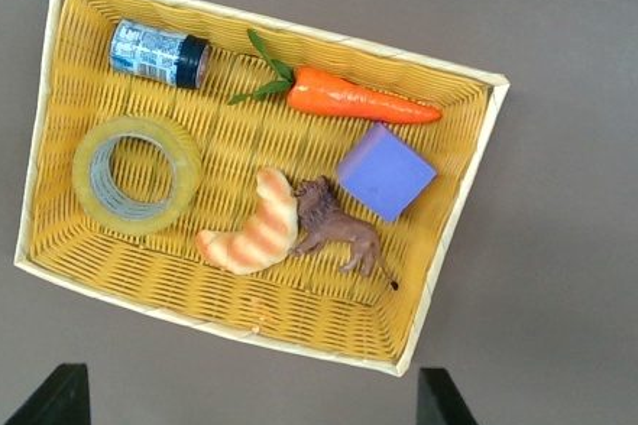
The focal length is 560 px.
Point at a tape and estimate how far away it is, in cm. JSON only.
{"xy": [116, 211], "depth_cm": 53.1}
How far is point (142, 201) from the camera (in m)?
0.57
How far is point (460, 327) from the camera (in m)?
0.59
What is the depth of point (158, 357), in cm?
61.4
